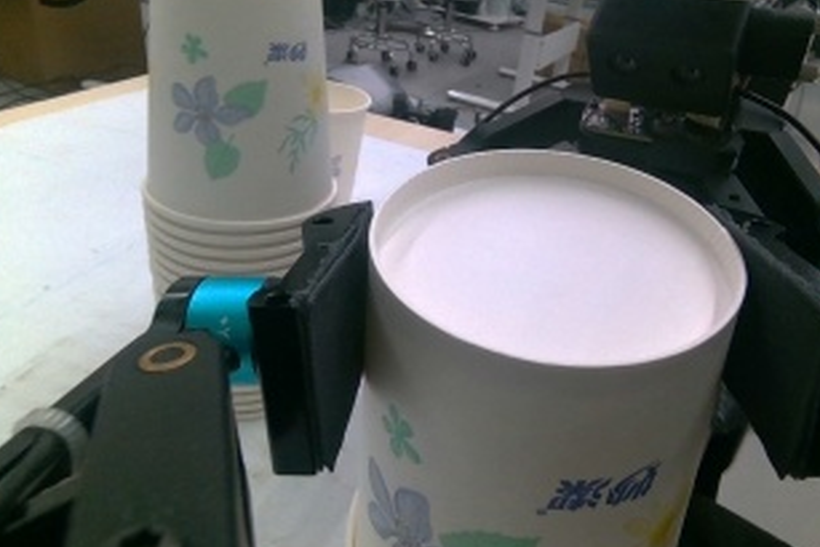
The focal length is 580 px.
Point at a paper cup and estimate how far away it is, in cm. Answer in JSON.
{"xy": [559, 281], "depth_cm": 7.9}
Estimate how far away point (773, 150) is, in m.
0.167
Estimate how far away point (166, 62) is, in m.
0.184
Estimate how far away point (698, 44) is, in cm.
14.9
